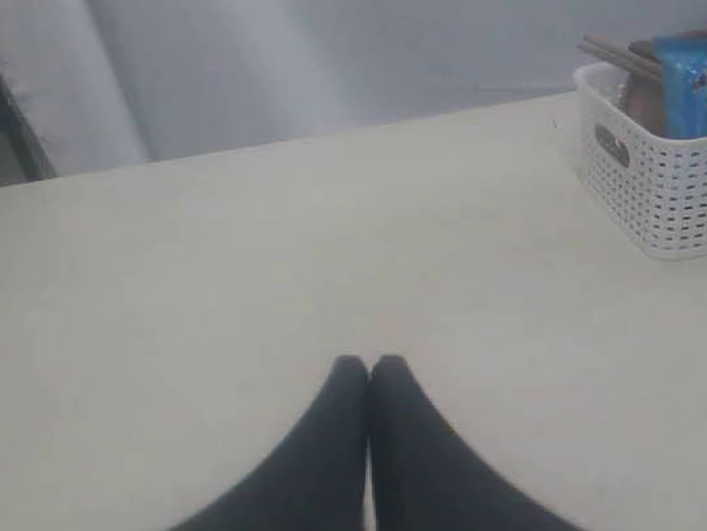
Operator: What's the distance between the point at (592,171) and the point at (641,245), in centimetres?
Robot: 8.6 centimetres
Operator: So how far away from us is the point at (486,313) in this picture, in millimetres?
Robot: 423 millimetres
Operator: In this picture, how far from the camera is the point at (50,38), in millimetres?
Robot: 882 millimetres
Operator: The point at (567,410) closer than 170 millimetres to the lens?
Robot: no
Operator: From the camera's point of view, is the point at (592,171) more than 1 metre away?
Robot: no
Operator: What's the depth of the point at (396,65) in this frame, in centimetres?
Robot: 96.9 centimetres
